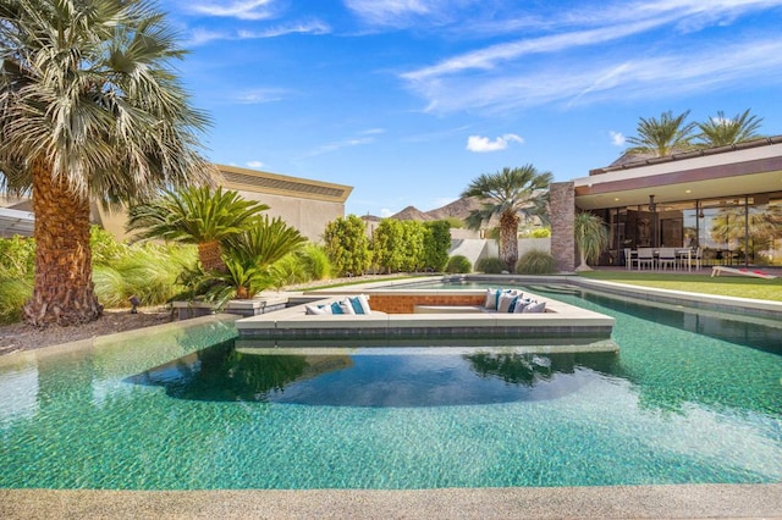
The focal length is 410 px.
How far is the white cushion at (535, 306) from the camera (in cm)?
666.0
